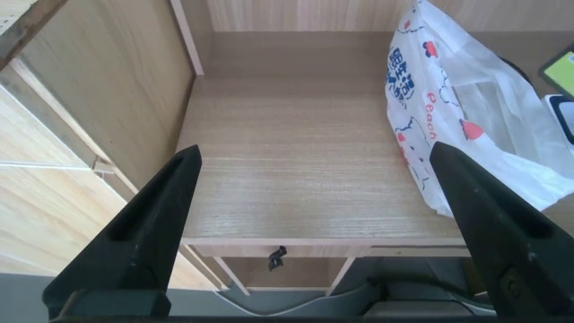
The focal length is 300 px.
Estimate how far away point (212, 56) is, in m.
0.596
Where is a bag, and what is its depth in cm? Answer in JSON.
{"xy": [447, 98], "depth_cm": 36.2}
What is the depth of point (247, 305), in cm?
99.8
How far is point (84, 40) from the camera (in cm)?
29.7
